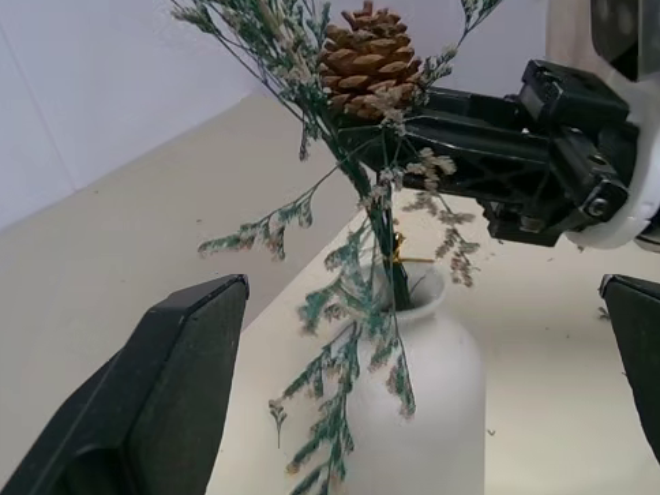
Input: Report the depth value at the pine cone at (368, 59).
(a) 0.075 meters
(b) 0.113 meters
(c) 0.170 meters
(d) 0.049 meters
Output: c
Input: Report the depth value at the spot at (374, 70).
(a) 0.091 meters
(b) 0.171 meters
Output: b
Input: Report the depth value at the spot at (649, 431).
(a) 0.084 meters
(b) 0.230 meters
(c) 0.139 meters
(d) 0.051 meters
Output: a
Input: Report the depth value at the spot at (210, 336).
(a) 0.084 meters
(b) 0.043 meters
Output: a
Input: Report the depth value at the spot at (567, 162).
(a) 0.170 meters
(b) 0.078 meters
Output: a
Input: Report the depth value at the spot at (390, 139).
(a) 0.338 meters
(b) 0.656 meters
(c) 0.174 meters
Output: c
